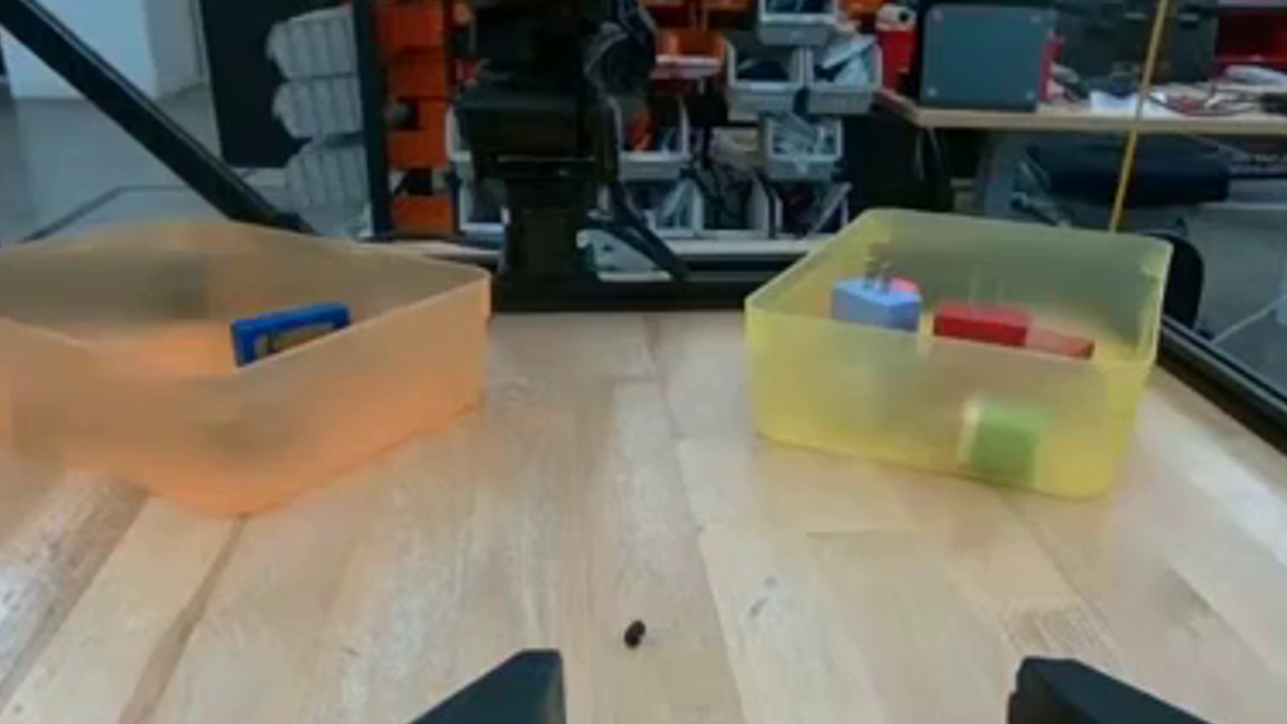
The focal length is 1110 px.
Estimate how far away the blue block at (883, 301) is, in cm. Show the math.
Real span ~ 4.5 cm
Edges: (837, 294), (921, 308)
Apparent span = sqrt((921 - 837)**2 + (308 - 294)**2) = 85 px
Distance = focal length * real span / apparent span = 1110 * 4.5 / 85 = 58.8 cm
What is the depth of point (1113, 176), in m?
2.687
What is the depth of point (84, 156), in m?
3.864
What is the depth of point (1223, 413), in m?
0.592
